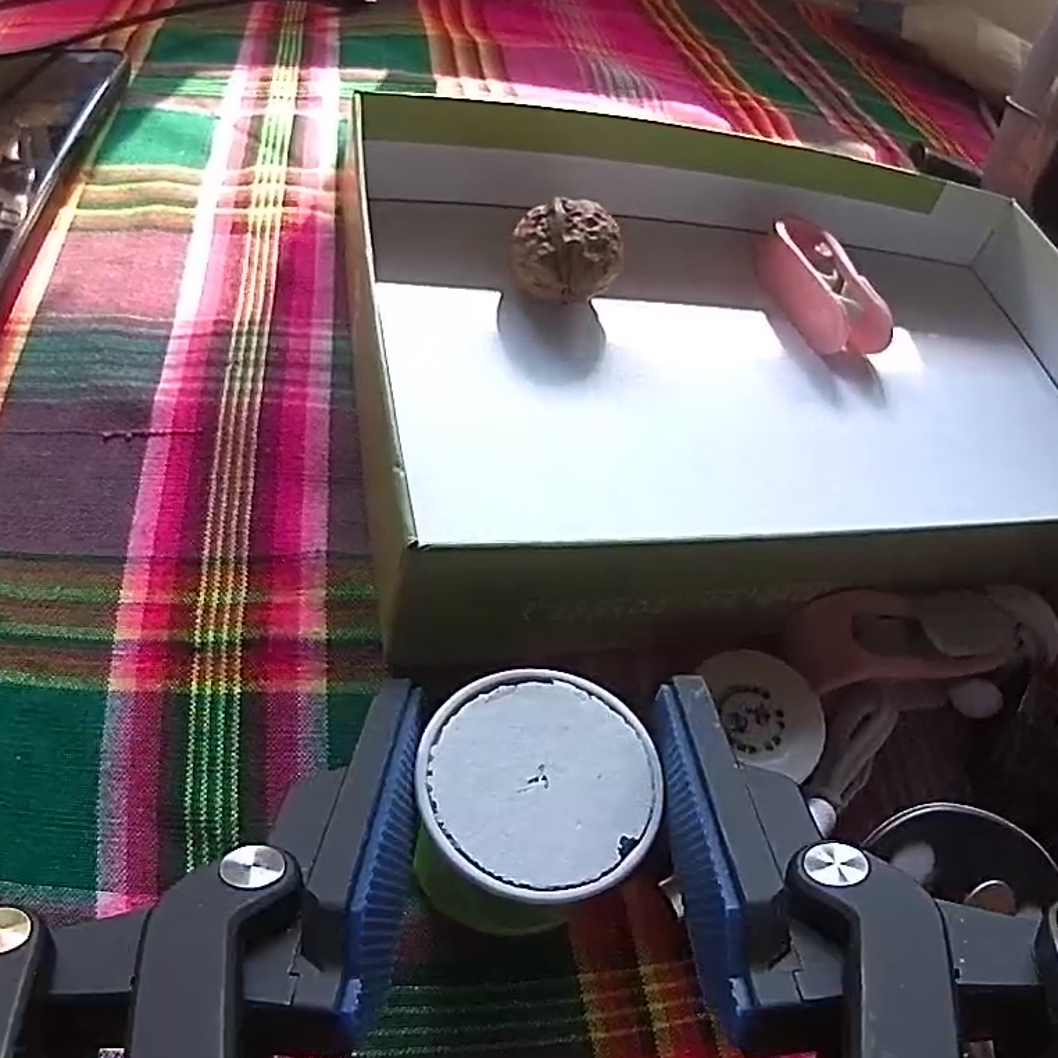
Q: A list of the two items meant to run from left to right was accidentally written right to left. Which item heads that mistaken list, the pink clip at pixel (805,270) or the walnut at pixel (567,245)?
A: The pink clip
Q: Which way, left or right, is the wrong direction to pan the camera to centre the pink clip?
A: Left
